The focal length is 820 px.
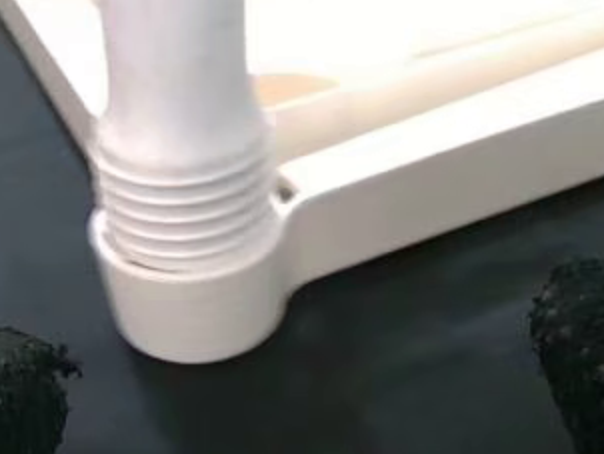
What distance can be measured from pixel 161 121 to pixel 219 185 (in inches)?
0.81

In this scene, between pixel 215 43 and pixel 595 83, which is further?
pixel 595 83

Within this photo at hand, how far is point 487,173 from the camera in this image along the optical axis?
251 mm

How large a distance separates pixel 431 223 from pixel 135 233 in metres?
0.096

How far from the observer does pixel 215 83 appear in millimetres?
188

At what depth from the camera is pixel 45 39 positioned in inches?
13.22

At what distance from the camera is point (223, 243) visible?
0.667ft

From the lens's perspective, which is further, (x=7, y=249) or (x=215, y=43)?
(x=7, y=249)

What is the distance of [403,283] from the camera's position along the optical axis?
0.256 meters

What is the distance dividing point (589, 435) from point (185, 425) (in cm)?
14.2

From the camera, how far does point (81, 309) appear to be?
0.832 ft

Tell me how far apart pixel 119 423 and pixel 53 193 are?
0.415ft

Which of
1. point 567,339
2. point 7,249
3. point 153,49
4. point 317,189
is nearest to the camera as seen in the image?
point 567,339

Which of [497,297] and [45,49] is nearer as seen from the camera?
[497,297]

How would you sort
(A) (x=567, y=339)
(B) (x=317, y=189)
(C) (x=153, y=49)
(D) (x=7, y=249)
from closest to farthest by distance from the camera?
(A) (x=567, y=339) < (C) (x=153, y=49) < (B) (x=317, y=189) < (D) (x=7, y=249)

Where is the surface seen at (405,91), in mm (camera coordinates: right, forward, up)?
(35, 287, 46)

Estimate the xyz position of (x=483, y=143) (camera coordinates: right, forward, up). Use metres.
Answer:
(0.053, 0.244, 0.024)

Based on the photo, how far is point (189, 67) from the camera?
183mm

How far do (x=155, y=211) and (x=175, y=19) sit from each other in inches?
1.82

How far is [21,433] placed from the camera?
0.083 metres

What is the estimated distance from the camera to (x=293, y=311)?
0.811 ft

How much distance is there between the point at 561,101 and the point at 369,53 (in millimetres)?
94

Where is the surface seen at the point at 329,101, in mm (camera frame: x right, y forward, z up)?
(9, 270, 40)
